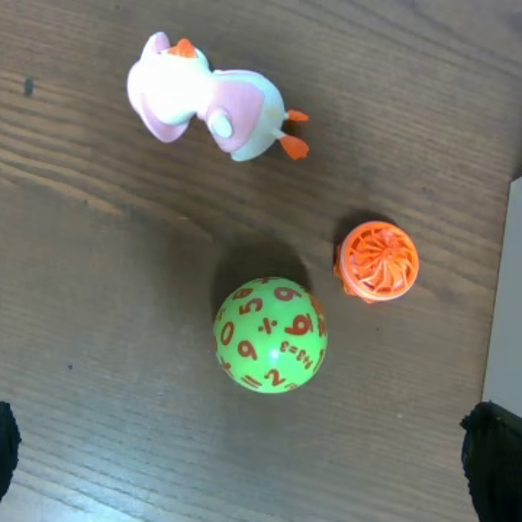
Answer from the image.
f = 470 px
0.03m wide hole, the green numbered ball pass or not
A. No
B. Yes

A

